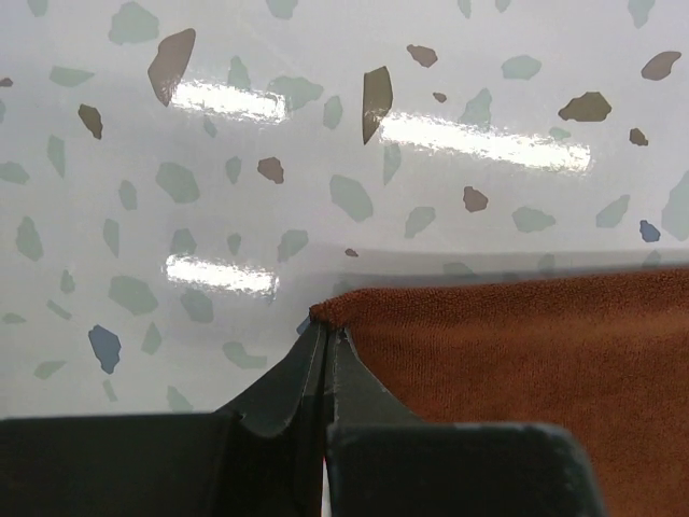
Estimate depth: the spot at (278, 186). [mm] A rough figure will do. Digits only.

160

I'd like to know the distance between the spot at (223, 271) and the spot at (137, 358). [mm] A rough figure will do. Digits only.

55

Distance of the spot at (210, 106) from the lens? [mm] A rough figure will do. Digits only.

152

